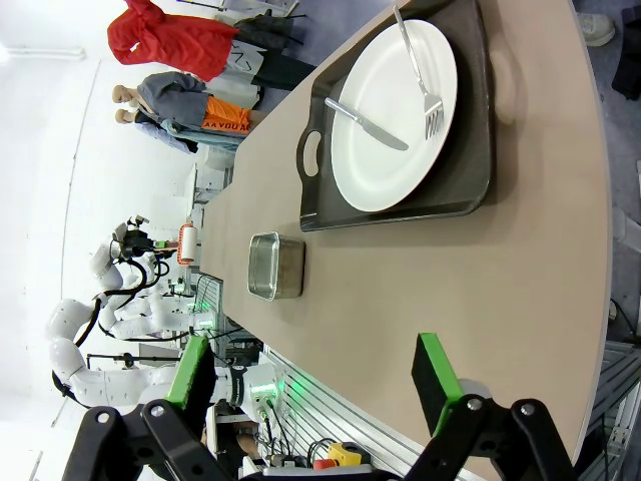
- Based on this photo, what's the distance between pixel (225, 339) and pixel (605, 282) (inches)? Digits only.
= 83.9
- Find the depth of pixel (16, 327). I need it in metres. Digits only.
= 3.426
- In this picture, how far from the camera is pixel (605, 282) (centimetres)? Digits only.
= 20.7
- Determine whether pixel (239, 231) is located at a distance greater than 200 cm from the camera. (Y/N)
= N.
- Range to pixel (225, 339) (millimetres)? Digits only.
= 2112
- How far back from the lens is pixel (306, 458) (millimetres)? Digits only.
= 874
